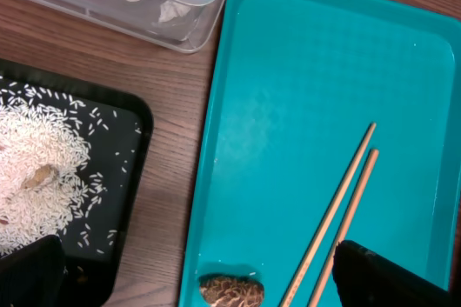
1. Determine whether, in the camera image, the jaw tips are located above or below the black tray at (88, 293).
Above.
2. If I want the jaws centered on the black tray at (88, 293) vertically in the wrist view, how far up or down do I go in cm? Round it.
Down by 15cm.
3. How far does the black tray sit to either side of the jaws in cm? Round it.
Left by 10cm.
